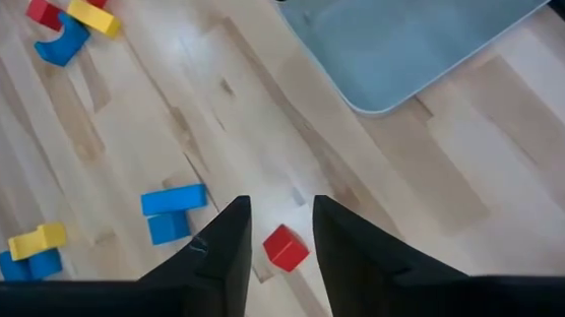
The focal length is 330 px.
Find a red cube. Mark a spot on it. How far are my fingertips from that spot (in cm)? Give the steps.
Where the fingertips would meet: at (290, 213), depth ≈ 10.9 cm
Red cube: at (286, 248), depth ≈ 32.0 cm
Ahead = object depth − fingertip depth = 32.0 − 10.9 = 21.1 cm
Right of the fingertips ≈ 1.6 cm
Down from the fingertips ≈ 7.0 cm
Straight-line distance = √(ahead² + right² + down²) = √(21.1² + 1.6² + 7.0²) = 22.3 cm
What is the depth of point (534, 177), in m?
0.277
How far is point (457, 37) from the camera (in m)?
0.298
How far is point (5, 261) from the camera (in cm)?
41.7
